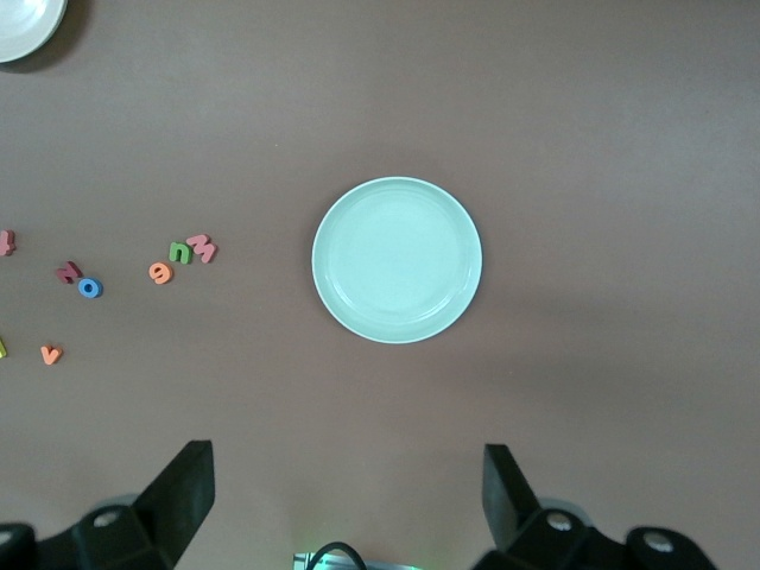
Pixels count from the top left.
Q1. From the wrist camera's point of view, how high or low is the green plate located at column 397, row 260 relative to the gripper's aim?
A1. Up by 4.5 centimeters

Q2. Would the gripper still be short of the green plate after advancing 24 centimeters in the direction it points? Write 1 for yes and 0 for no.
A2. 1

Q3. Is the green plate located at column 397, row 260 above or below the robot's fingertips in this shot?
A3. Above

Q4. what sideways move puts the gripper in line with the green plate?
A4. Right by 3.2 centimeters

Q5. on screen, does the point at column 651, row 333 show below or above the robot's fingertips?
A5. Above

